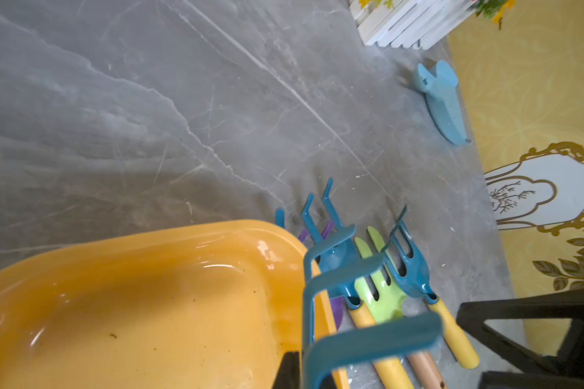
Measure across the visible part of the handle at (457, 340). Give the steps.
True size: about 9.7 cm
Edges: (435, 302), (473, 368)
Size in pixels = sqrt((473 - 435)^2 + (368 - 302)^2) = 76 px
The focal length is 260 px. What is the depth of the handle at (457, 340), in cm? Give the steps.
Depth = focal length * true size / size in pixels = 260 * 9.7 / 76 = 33.2 cm
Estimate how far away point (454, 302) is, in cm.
36.7
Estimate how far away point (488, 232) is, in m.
0.476
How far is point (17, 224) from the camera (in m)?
0.136
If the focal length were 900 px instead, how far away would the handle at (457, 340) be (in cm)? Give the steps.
Depth = focal length * true size / size in pixels = 900 * 9.7 / 76 = 114.9 cm
